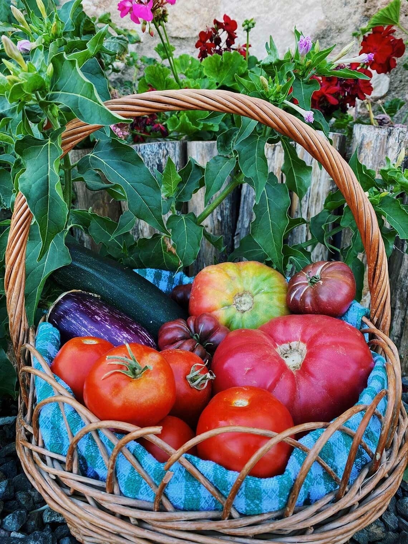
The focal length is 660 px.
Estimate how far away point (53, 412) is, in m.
0.471
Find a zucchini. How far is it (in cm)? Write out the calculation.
Location: (119, 287)
Edge pixels: (71, 262), (186, 318)
Size in pixels = √((186 − 71)² + (318 − 262)²) = 128 px
Real size ≈ 12.5 cm
Depth = focal length × real size ÷ size in pixels = 660 × 12.5 ÷ 128 = 64.5 cm
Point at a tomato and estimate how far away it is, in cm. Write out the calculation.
Location: (299, 364)
Edge pixels: (214, 356), (370, 370)
Size in pixels = √((370 − 214)² + (370 − 356)²) = 157 px
Real size ≈ 12.3 cm
Depth = focal length × real size ÷ size in pixels = 660 × 12.3 ÷ 157 = 51.7 cm
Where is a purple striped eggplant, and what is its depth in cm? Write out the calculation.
Location: (95, 320)
Edge pixels: (51, 307), (153, 339)
Size in pixels = √((153 − 51)² + (339 − 307)²) = 107 px
Real size ≈ 9.5 cm
Depth = focal length × real size ÷ size in pixels = 660 × 9.5 ÷ 107 = 58.6 cm
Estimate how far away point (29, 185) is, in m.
0.462
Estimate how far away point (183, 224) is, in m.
0.637
